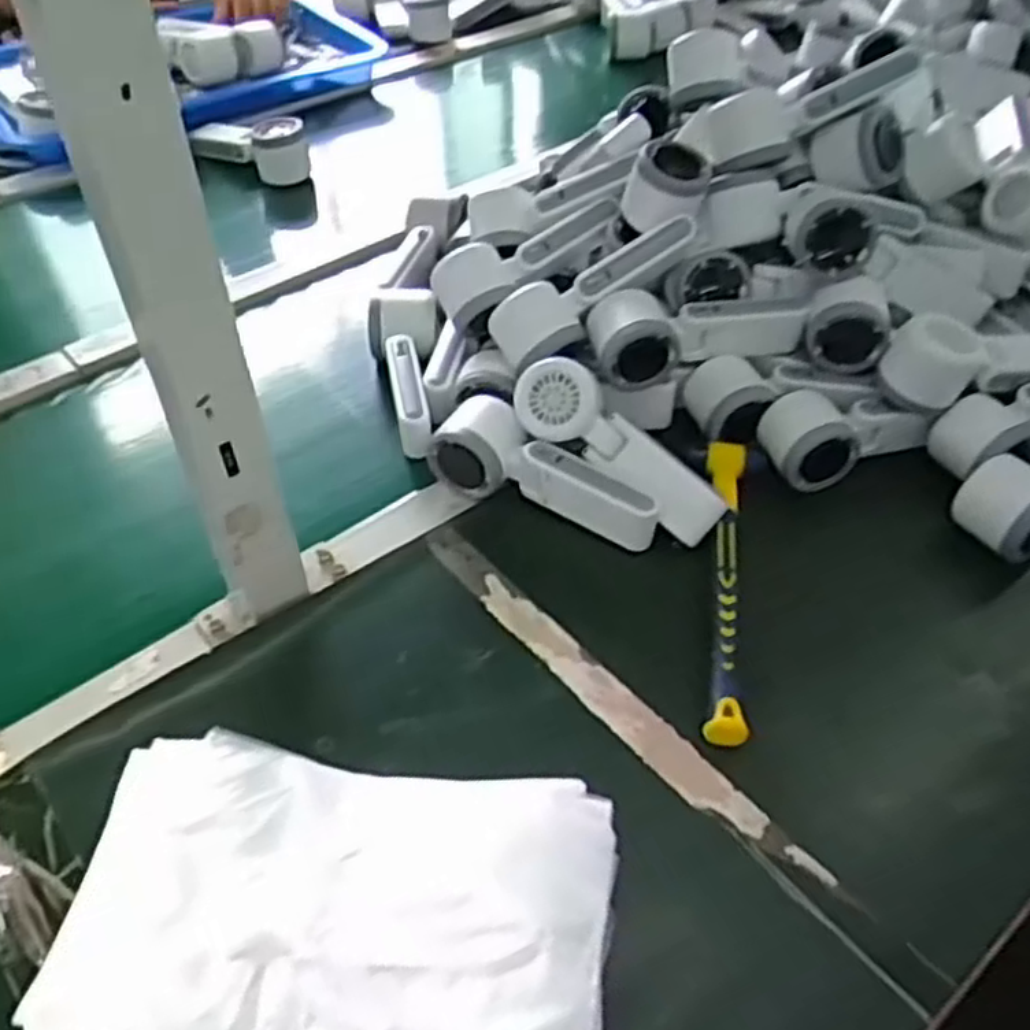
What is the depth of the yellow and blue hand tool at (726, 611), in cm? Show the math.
Edge pixels: (726, 441), (726, 747)
Physical size across the view ≈ 20.1 cm
Size in the image = 747 − 441 = 306 px
Focal length ≈ 940 px
Distance = focal length × physical size / size in the image = 940 × 20.1 / 306 = 61.7 cm
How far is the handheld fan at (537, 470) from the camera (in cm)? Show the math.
Edge pixels: (445, 421), (643, 552)
Physical size across the view ≈ 16.5 cm
Size in the image = √((643 − 445)² + (552 − 421)²) = 237 px
Distance = focal length × physical size / size in the image = 940 × 16.5 / 237 = 65.4 cm
